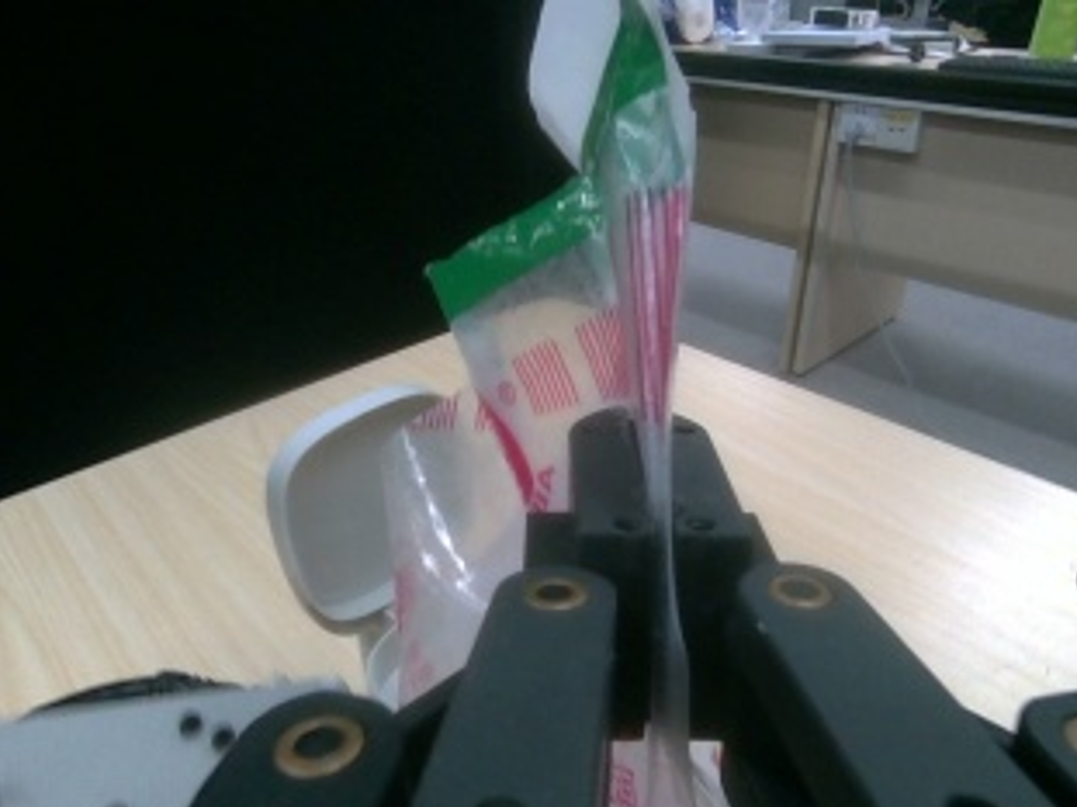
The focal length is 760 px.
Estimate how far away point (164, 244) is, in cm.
77.8
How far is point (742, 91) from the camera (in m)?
1.777
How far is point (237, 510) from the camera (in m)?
0.484
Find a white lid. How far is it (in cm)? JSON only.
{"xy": [323, 479], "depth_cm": 23.5}
